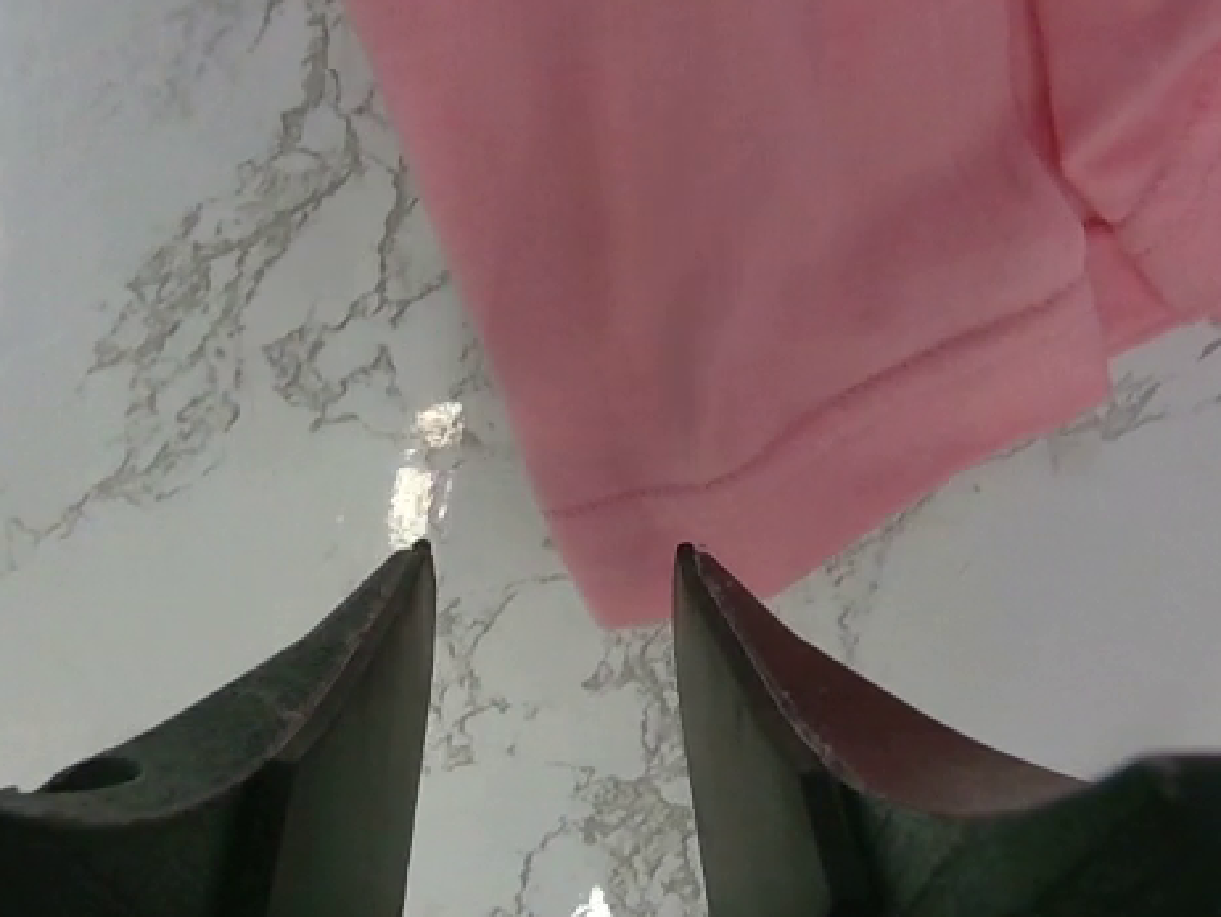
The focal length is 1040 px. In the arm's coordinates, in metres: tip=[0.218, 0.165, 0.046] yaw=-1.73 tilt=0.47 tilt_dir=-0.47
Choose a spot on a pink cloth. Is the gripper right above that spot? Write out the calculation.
Pink cloth: at (828, 117)
Where the gripper would land: (523, 476)
Error right in the picture ~ 0.049 m
Error up in the picture ~ 0.059 m
Picture right, in the arm's axes = (cos(yaw), sin(yaw)) = (cos(-1.73), sin(-1.73)) = (-0.159, -0.987)
Picture up, in the arm's axes = (-sin(yaw), cos(yaw)) = (0.987, -0.159)
Move = error right * picture right + error up * picture up = 0.049 * (-0.159, -0.987) + 0.059 * (0.987, -0.159) = (0.050, -0.058) m
Goal = tip + move = (0.218, 0.165) + (0.050, -0.058) = (0.268, 0.107) m
Distance to move = sqrt(0.050**2 + (-0.058)**2) = 0.077 m
Lined up (within 0.02 m)? 0.077 >= 0.02, so no
